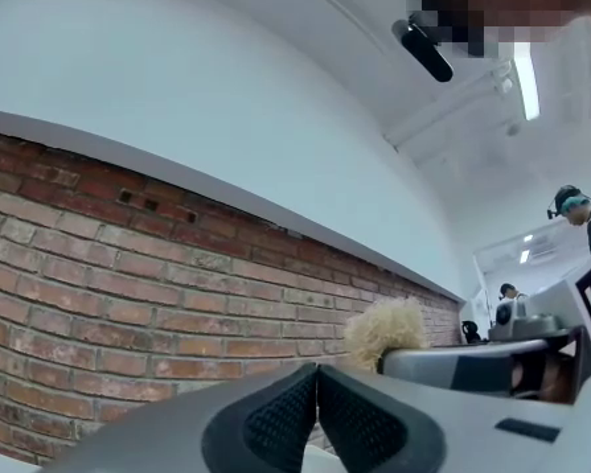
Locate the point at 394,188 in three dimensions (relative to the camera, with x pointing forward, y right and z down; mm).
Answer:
(1408, 740, -384)

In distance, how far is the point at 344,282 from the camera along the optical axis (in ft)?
2.875

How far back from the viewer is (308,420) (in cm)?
8.1

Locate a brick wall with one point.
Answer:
(90, 286)

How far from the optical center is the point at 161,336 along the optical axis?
409 mm

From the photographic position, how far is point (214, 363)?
1.468ft

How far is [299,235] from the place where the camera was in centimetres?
81.5

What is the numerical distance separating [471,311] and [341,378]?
3122 mm

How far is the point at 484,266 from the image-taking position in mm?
2893

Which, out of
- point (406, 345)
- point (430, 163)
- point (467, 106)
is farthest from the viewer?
point (430, 163)

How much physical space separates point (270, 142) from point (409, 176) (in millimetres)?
1745

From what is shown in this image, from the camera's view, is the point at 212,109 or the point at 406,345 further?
the point at 212,109

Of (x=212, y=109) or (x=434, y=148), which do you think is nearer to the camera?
(x=212, y=109)

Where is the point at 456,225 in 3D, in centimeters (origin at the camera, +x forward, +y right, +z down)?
(269.2, 260.9, -26.6)

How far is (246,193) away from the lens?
0.576m

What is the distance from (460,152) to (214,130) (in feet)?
10.370

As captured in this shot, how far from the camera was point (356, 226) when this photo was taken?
2.786 ft

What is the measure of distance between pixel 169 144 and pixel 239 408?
0.604 m
